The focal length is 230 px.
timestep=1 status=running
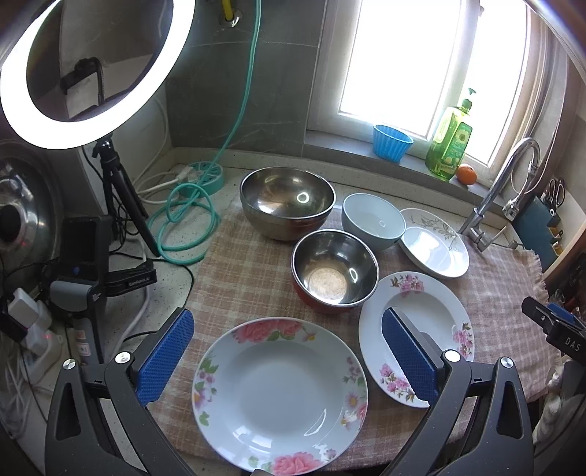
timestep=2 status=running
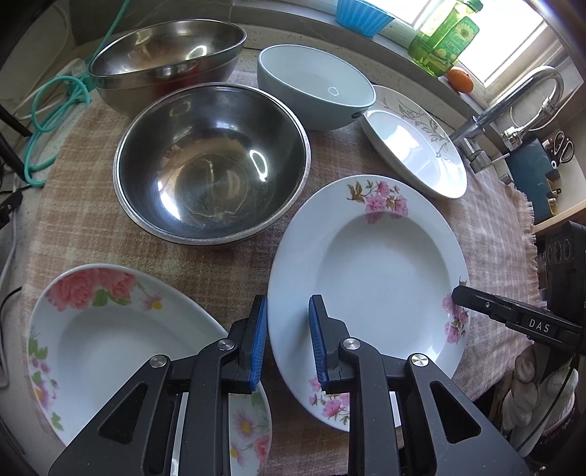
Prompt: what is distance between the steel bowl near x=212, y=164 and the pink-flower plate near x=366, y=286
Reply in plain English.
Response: The distance separating the steel bowl near x=212, y=164 and the pink-flower plate near x=366, y=286 is roughly 0.142m.

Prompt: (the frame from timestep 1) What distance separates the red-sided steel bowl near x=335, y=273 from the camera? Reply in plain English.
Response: The red-sided steel bowl near x=335, y=273 sits 0.304m from the camera.

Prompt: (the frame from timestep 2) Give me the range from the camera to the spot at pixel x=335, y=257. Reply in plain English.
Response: The camera's distance to the spot at pixel x=335, y=257 comes out to 0.149m.

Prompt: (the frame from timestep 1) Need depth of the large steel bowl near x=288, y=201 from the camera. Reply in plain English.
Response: Along the camera's viewing axis, the large steel bowl near x=288, y=201 is 0.365m out.

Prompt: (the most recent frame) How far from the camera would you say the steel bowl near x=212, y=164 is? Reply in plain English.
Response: The camera's distance to the steel bowl near x=212, y=164 comes out to 0.145m.

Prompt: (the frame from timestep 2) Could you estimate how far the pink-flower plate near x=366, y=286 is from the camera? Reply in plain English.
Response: The photo places the pink-flower plate near x=366, y=286 at a depth of 0.159m.

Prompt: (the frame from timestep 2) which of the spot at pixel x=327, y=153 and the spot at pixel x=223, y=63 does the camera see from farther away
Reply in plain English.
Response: Of the spot at pixel x=327, y=153 and the spot at pixel x=223, y=63, the one sitting further away is the spot at pixel x=327, y=153.

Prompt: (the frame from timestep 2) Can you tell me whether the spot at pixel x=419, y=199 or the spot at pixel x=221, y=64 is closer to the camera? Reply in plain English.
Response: Checking the spot at pixel x=419, y=199 against the spot at pixel x=221, y=64, the one with less depth is the spot at pixel x=221, y=64.

